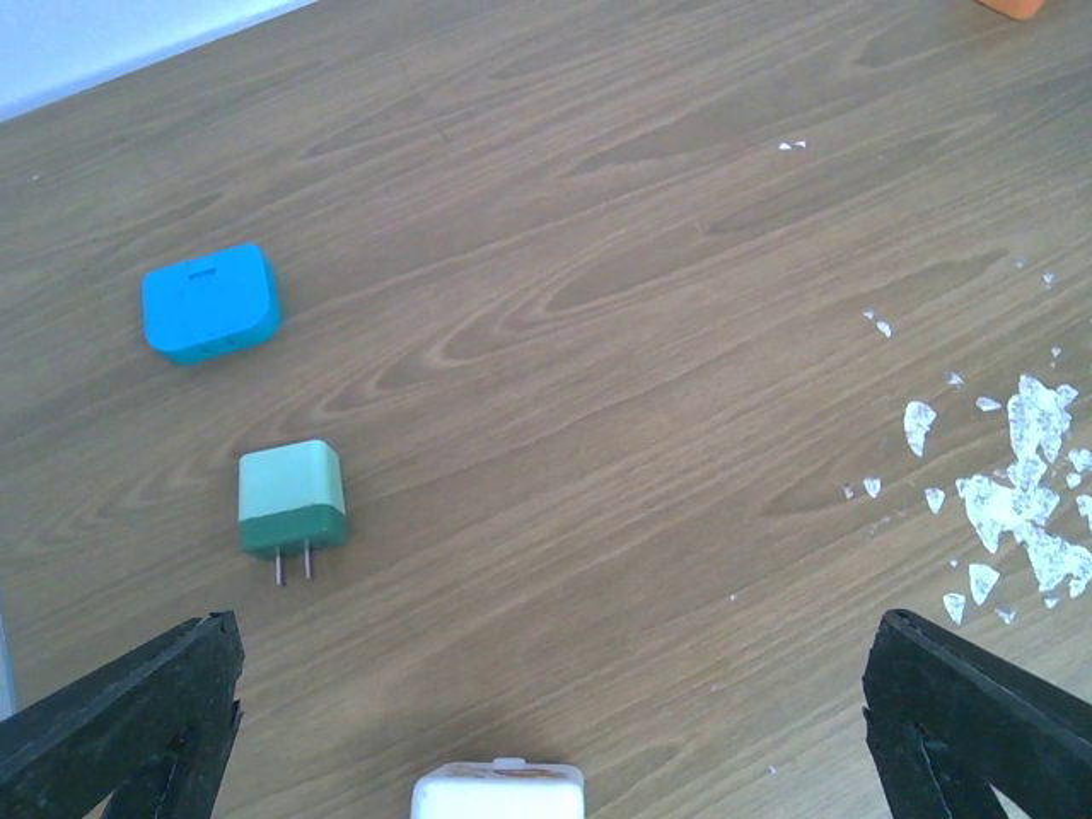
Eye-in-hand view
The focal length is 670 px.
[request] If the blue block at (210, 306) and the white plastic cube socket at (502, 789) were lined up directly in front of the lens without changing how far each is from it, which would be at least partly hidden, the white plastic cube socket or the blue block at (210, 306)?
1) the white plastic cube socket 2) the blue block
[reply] 2
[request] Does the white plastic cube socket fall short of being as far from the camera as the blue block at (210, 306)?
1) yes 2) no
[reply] 1
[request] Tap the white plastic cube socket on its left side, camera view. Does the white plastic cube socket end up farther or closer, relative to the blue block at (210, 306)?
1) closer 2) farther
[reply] 2
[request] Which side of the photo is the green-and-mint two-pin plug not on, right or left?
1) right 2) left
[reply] 1
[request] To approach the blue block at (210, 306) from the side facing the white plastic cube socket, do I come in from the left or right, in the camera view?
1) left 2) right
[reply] 2
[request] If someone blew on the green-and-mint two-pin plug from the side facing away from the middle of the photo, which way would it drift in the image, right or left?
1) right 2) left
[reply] 1
